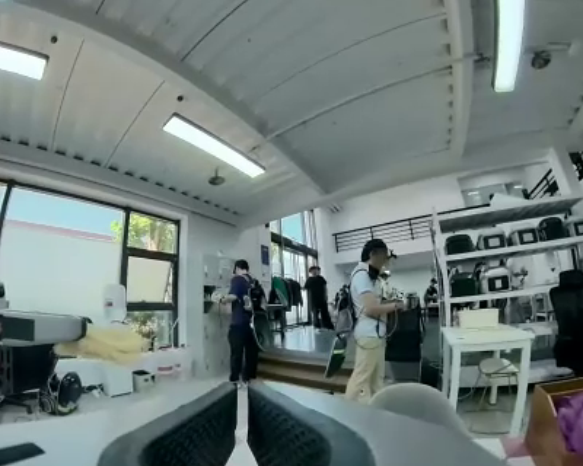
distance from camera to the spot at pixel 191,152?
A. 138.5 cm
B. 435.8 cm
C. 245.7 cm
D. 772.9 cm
C
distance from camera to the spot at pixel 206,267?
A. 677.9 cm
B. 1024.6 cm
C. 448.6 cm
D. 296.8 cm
D
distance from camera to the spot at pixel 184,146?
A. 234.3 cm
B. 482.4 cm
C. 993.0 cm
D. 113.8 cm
A
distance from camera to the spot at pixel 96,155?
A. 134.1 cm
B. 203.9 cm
B
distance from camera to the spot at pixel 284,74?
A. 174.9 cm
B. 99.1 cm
A
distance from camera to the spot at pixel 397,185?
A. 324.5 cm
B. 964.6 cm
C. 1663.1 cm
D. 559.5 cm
A
